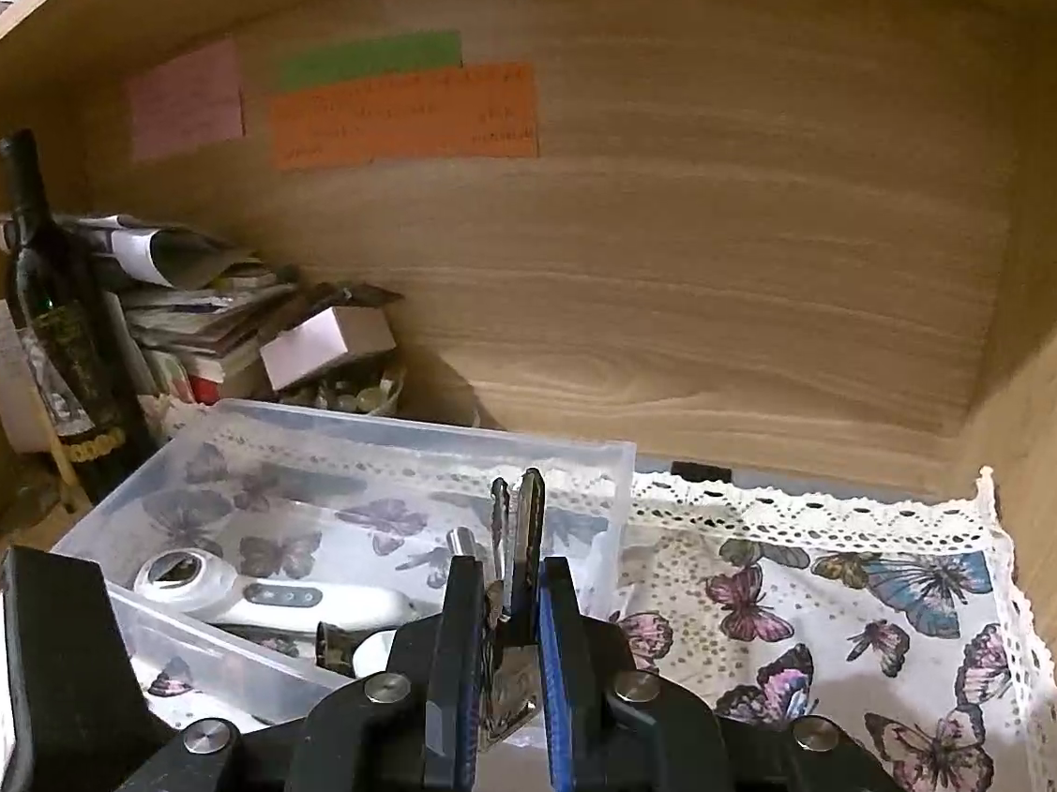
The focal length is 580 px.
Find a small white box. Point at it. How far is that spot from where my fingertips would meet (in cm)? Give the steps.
Where the fingertips would meet: at (507, 597), depth ≈ 12.9 cm
Small white box: at (337, 336), depth ≈ 36.5 cm
Ahead = object depth − fingertip depth = 36.5 − 12.9 = 23.6 cm
Right of the fingertips ≈ -10.9 cm
Down from the fingertips ≈ -10.2 cm
Straight-line distance = √(ahead² + right² + down²) = √(23.6² + (-10.9)² + (-10.2)²) = 27.9 cm
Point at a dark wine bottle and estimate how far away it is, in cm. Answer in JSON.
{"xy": [97, 417], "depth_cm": 33.5}
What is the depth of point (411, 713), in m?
0.076
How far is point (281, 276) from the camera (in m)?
0.419
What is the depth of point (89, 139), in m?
0.414
